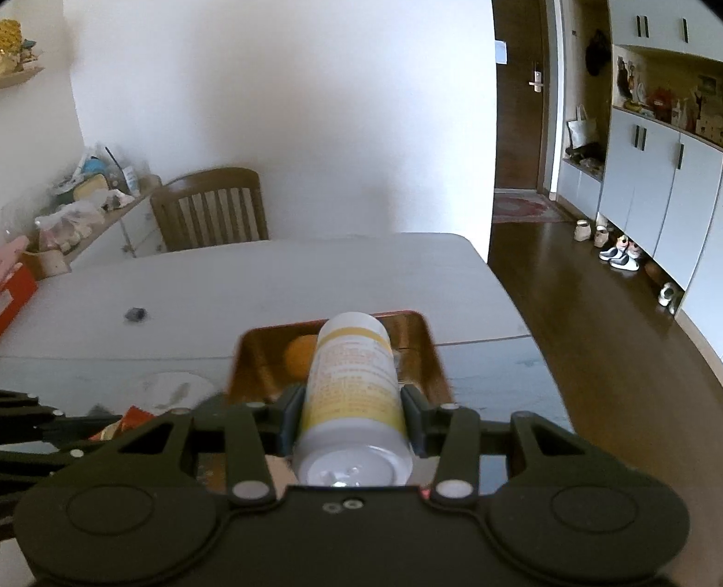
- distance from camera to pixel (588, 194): 2.12 meters.
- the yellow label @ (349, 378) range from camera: 0.12 meters.
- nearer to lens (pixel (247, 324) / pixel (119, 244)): Pixel (247, 324).
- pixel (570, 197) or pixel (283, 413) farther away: Pixel (570, 197).
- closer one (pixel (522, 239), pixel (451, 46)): Pixel (451, 46).
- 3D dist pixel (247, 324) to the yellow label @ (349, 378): 0.35 meters.
